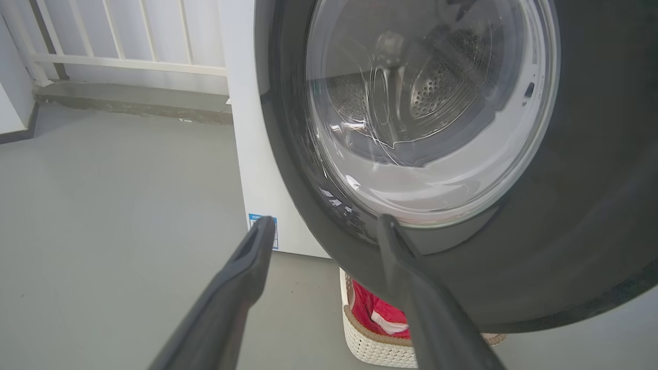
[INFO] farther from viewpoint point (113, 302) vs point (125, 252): point (125, 252)
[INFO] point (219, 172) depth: 88.2 cm
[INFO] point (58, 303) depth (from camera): 46.4 cm
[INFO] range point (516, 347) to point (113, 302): 85.0 cm
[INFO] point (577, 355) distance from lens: 54.3 cm
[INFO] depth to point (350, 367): 46.8 cm
